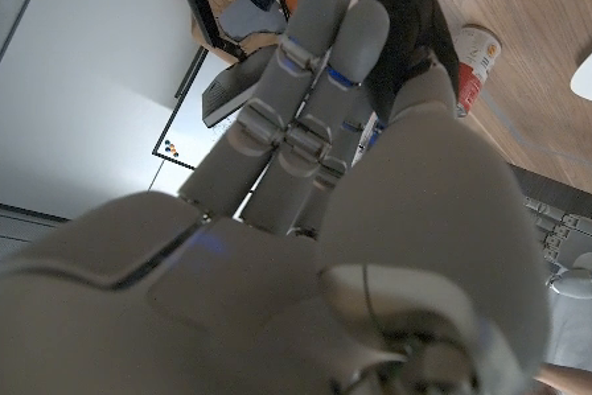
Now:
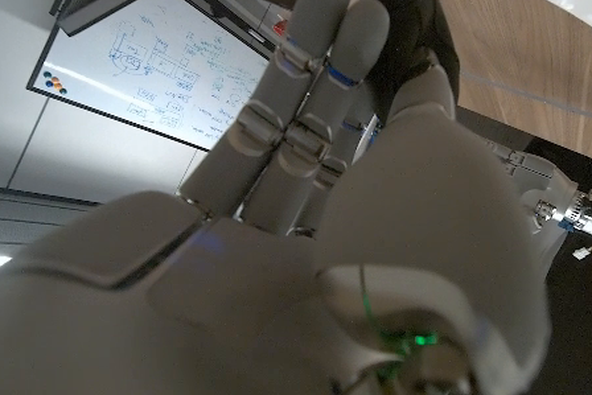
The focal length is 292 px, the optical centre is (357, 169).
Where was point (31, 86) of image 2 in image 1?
[155, 152]
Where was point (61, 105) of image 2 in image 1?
[173, 165]
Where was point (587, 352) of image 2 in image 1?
out of view
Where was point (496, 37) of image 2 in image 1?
[552, 118]
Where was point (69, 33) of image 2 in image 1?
[209, 126]
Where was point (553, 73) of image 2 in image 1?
out of view
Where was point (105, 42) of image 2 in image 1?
hidden
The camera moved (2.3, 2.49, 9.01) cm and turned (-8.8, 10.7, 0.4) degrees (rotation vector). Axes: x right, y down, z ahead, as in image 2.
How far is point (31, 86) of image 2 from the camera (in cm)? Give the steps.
In image 1: (155, 152)
Lens distortion: small, but non-square pixels can throw off triangulation
Depth by eye ≈ 144.4 cm
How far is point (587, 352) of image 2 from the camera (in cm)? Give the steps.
In image 1: out of view, so can't triangulate
Depth by eye ≈ 112.5 cm
